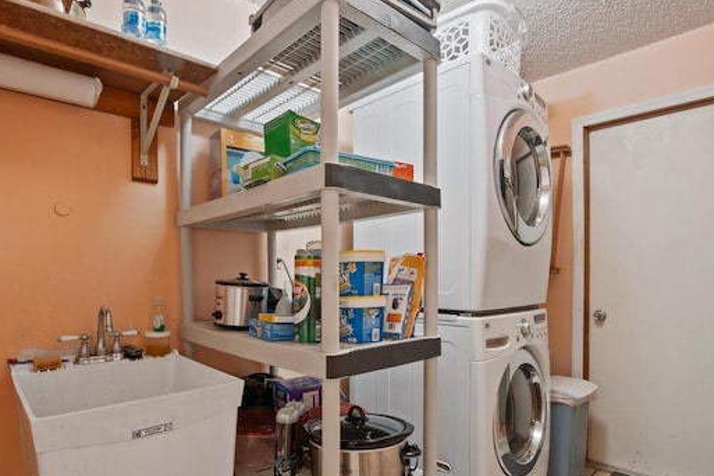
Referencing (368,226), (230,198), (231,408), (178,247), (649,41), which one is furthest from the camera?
(649,41)

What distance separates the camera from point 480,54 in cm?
163

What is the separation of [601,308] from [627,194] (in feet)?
2.27

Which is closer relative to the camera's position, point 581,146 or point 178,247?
point 178,247

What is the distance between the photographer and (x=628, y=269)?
2.55 m

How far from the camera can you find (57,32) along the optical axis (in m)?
1.09

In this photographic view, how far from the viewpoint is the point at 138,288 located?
4.83ft

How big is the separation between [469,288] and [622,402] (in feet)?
5.45

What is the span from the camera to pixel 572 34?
2.41 meters

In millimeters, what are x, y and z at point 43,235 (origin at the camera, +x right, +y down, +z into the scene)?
(-1010, -6, 1264)

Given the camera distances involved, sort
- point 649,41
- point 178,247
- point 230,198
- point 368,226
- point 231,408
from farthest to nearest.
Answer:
point 649,41, point 368,226, point 178,247, point 230,198, point 231,408

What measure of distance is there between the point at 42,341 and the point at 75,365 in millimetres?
165

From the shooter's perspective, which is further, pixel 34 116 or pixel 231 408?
pixel 34 116

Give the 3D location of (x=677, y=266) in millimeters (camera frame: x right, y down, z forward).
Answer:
(1732, 163, 2397)

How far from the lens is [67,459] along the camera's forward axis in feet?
2.60

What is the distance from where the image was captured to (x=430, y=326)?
1242 mm

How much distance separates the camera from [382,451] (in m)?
1.09

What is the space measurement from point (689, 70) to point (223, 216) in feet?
8.54

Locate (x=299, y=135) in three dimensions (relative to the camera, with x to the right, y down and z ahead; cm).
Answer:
(-17, -29, 119)

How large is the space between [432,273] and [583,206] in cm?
190

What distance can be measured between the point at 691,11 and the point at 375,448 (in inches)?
102

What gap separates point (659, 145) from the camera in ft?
8.19

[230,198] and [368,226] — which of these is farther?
[368,226]
